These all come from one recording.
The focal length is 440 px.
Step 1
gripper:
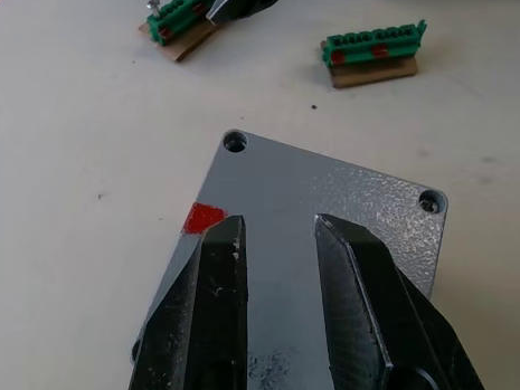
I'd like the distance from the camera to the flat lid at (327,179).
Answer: 136 millimetres.
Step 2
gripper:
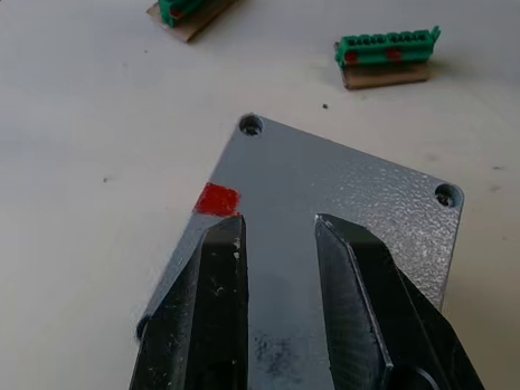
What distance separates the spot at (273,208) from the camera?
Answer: 123 millimetres.
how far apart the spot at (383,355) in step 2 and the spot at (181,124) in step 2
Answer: 164 millimetres.
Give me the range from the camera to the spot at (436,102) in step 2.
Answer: 222 millimetres.
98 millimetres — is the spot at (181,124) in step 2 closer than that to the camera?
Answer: No.
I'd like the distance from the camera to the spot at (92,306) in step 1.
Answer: 171 millimetres.
